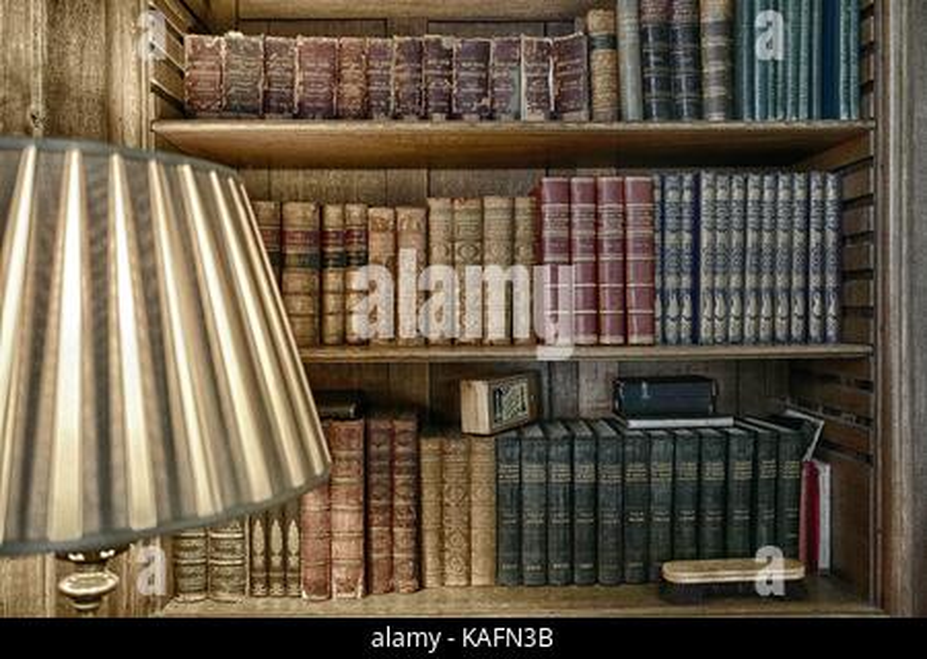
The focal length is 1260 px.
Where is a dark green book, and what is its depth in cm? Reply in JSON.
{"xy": [559, 503], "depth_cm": 169.1}
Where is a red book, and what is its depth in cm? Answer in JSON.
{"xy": [639, 260], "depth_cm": 166.8}
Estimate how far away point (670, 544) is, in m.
1.698
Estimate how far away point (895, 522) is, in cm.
161.0
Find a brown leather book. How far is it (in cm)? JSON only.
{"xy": [406, 503], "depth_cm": 168.5}
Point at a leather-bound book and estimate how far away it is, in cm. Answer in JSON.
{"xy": [380, 503], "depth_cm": 168.4}
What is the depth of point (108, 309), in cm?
101.2
